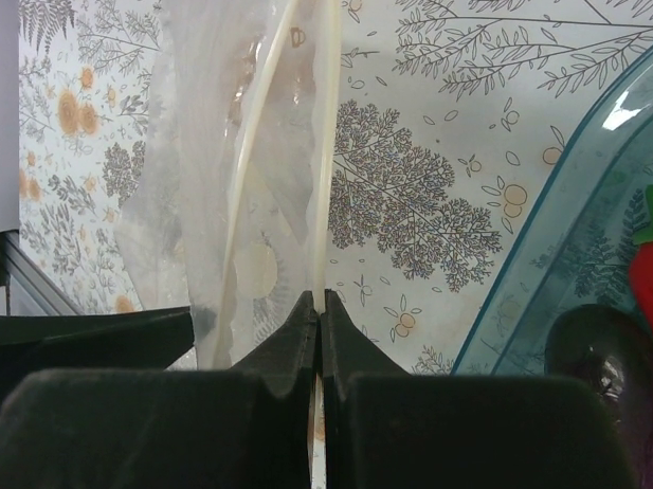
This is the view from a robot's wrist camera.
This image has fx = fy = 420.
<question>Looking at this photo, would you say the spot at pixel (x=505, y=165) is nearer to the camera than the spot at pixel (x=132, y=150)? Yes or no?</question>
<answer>yes</answer>
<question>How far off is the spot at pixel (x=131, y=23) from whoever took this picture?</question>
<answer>0.350 m</answer>
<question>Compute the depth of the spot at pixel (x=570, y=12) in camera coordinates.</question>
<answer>0.181 m</answer>
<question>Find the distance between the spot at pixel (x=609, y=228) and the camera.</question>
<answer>0.187 m</answer>
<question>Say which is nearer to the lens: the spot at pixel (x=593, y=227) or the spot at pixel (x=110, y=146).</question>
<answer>the spot at pixel (x=593, y=227)</answer>
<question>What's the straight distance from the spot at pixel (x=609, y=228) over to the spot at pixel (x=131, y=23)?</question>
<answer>0.381 m</answer>
